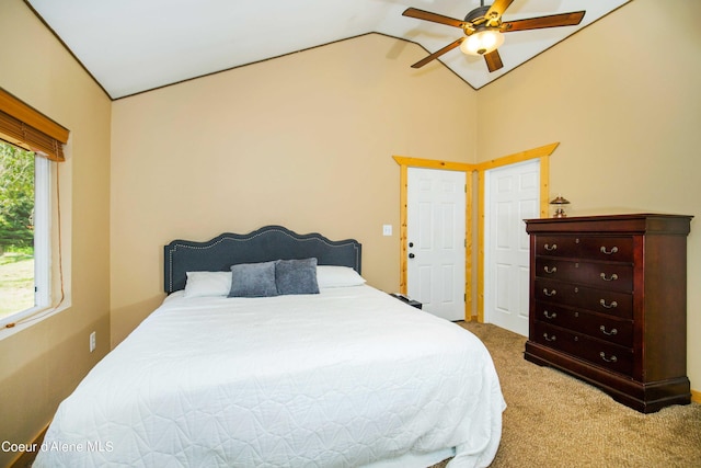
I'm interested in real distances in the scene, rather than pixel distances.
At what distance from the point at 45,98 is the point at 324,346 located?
2114 millimetres

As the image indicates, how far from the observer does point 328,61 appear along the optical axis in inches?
133

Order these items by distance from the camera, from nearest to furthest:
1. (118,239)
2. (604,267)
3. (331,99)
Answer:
(604,267) < (118,239) < (331,99)

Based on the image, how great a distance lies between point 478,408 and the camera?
5.17ft

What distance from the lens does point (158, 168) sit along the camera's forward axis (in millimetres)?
2910

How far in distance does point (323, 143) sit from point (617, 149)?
2.58m

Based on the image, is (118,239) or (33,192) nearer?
(33,192)

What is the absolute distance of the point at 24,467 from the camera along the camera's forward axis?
5.15ft

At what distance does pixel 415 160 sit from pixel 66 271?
3.27 metres

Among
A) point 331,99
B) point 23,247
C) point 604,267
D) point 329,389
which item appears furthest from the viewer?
point 331,99

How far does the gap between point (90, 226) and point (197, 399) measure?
199 cm

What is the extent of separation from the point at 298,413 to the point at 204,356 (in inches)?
18.1

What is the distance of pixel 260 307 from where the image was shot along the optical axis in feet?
7.16

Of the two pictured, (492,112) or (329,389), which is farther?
(492,112)

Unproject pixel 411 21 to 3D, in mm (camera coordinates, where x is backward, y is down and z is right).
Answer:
(-3285, -2177, 623)

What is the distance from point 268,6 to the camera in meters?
2.35

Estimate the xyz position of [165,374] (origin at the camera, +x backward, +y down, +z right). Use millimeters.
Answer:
(-1220, 533, -702)

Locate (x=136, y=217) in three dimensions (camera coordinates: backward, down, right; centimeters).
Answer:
(-287, -15, -192)

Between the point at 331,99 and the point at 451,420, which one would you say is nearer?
the point at 451,420

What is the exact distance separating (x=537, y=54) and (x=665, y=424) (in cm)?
325

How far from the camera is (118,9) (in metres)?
1.86

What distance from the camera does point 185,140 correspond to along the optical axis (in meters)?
2.97

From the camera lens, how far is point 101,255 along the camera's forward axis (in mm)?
2627
